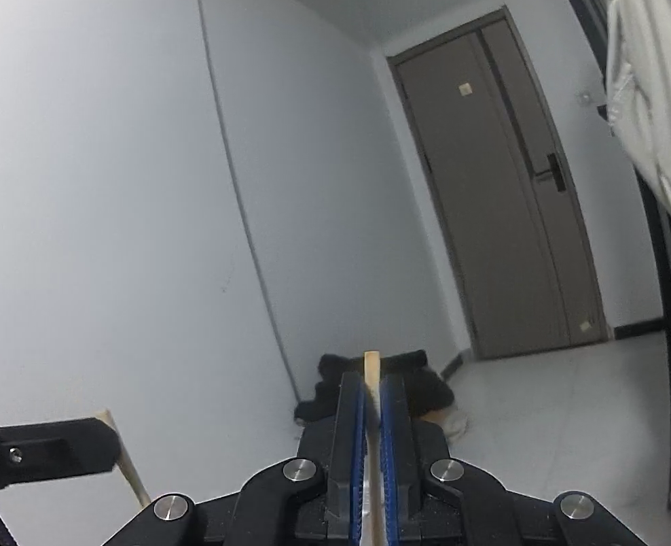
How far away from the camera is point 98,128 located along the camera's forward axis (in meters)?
1.00

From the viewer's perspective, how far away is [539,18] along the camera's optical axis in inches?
73.66

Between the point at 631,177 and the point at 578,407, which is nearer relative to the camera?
the point at 578,407

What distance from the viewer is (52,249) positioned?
85.9cm

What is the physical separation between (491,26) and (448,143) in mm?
799

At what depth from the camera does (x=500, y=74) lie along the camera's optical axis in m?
2.10

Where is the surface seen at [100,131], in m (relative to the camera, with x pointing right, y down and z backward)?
(-0.674, -0.395, -1.003)

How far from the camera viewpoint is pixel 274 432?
4.219ft

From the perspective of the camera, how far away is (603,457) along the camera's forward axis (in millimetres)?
1063

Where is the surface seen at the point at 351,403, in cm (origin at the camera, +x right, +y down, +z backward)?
(0.4, 3.4, -10.6)

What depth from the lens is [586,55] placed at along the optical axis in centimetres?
177.4

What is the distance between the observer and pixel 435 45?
7.498ft

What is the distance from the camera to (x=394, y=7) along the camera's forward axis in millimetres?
2364

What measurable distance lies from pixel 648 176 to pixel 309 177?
60.53 inches

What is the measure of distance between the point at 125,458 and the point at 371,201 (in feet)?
6.68

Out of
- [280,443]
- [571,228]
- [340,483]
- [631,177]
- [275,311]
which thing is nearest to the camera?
[340,483]

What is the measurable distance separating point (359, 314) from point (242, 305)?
0.64m

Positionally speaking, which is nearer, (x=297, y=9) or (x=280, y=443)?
(x=280, y=443)

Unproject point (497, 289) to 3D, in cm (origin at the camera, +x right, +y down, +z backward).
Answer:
(97.1, 9.8, -238.8)

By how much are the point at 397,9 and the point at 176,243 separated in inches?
86.84

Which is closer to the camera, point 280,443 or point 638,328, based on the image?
point 280,443

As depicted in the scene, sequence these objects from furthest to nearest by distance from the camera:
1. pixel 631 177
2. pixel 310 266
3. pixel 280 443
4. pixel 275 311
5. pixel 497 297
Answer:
1. pixel 497 297
2. pixel 631 177
3. pixel 310 266
4. pixel 275 311
5. pixel 280 443

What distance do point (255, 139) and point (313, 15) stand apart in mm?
1108
